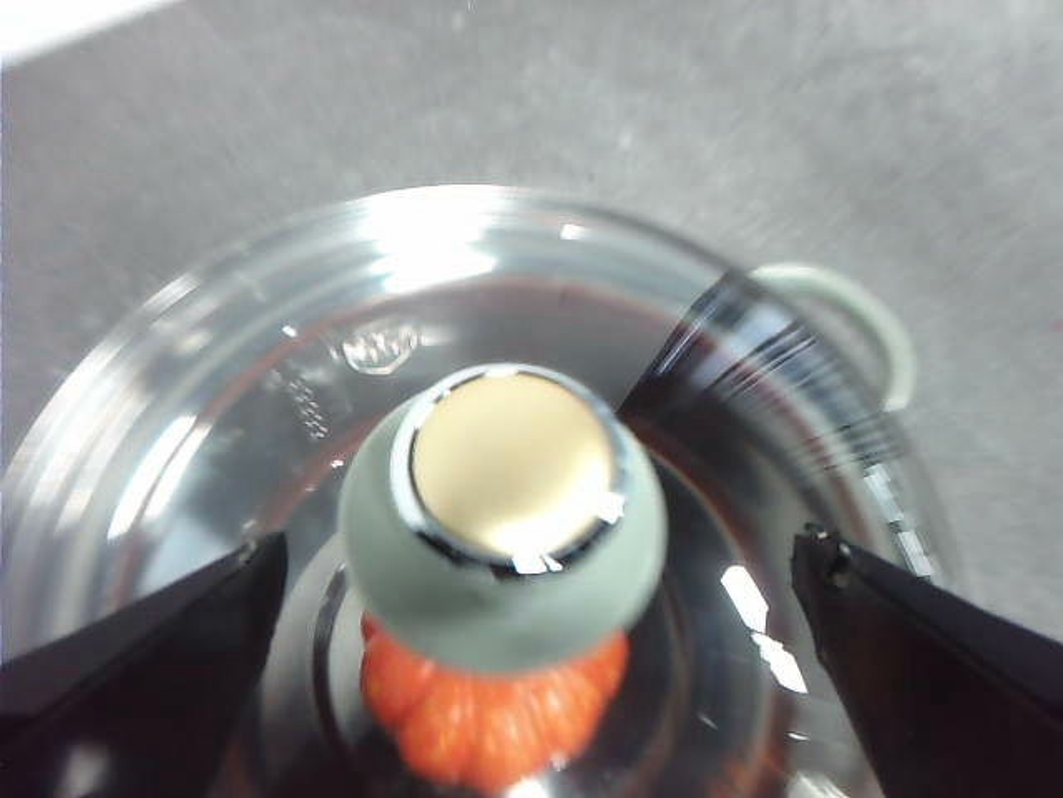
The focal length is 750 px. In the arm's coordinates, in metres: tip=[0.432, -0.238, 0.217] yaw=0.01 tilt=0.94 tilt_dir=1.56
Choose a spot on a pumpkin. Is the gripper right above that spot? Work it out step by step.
Pumpkin: pixel (492, 725)
Going straight down, the gripper lands at: (540, 590)
Error right in the picture ≈ -0.011 m
Error up in the picture ≈ -0.012 m
Picture right, in the arm's axes = (cos(yaw), sin(yaw)) = (cos(0.01), sin(0.01)) = (1.000, 0.010)
Picture up, in the arm's axes = (-sin(yaw), cos(yaw)) = (-0.010, 1.000)
Move = error right × picture right + error up × picture up = -0.011 × (1.000, 0.010) + (-0.012) × (-0.010, 1.000) = (-0.011, -0.012) m
New position = tip + move = (0.432, -0.238) + (-0.011, -0.012) = (0.421, -0.250) m
Distance to move = √((-0.011)² + (-0.012)²) = 0.016 m
Lined up (within 0.02 m)? 0.016 < 0.02, so yes
